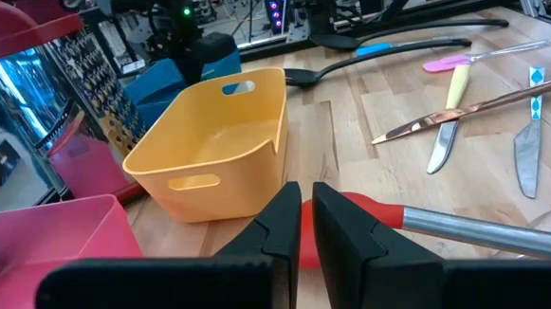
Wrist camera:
To group a napkin with the metal shaft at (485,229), which side of the photo, right or left, should it be placed on?
a) right
b) left
=> a)
Of the right or left border of the picture, which does the metal shaft sit nearer to?
a) left
b) right
=> b)
